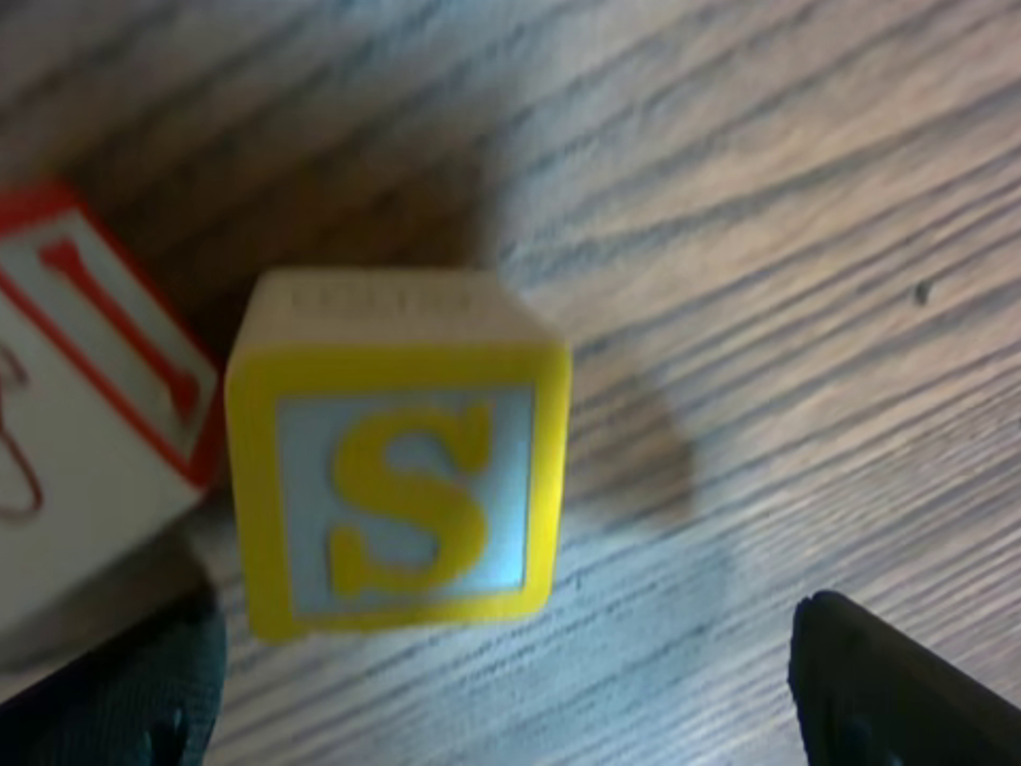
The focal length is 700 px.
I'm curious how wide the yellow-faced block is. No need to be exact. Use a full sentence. A gripper closing on the yellow-faced block needs an opening of about 3cm.
